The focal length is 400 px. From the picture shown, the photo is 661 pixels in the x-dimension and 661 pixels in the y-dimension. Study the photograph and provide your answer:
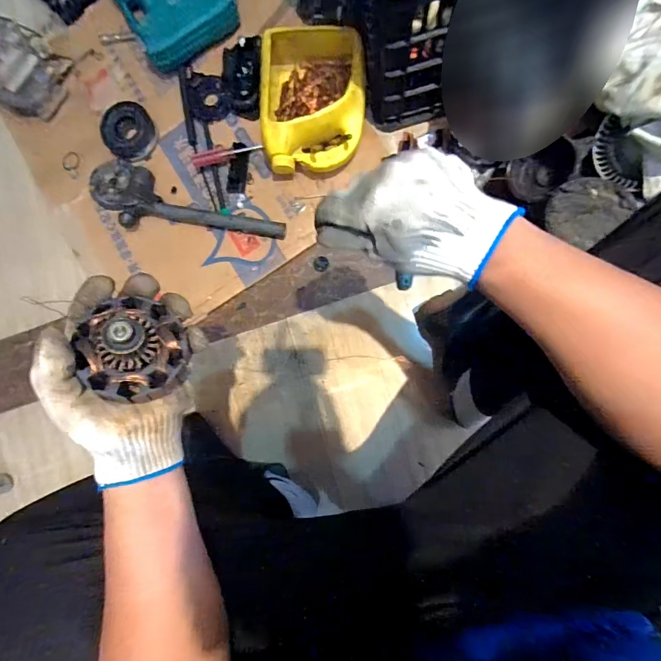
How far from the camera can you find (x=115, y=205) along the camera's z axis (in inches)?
32.69

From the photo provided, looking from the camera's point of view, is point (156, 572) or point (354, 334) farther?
point (354, 334)

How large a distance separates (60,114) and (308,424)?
867 mm

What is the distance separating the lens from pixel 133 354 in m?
0.280

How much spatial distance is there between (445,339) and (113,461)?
1.755 ft

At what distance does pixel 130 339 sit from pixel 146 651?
0.745 ft

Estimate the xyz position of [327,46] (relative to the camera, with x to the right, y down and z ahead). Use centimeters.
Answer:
(-0.6, -51.2, 75.9)

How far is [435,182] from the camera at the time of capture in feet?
0.937

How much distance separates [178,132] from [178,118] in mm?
28

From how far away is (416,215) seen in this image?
0.283 meters

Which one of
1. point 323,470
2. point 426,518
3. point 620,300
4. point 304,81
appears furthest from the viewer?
point 304,81

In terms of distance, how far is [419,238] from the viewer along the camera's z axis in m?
0.285

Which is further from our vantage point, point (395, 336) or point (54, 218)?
point (54, 218)

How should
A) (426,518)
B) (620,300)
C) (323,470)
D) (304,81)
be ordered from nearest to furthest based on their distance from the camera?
(620,300) → (426,518) → (323,470) → (304,81)

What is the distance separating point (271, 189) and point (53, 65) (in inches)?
22.72

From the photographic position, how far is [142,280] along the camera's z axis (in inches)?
12.13

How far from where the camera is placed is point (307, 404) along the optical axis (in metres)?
0.748

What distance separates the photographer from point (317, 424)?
739 millimetres

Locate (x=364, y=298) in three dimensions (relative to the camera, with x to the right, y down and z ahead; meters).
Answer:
(0.065, -0.057, 0.755)

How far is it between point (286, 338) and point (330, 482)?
0.934 ft

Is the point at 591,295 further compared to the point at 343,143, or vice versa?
the point at 343,143

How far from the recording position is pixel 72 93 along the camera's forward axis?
0.902m

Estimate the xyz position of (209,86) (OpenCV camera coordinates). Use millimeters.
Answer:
(-243, -486, 831)
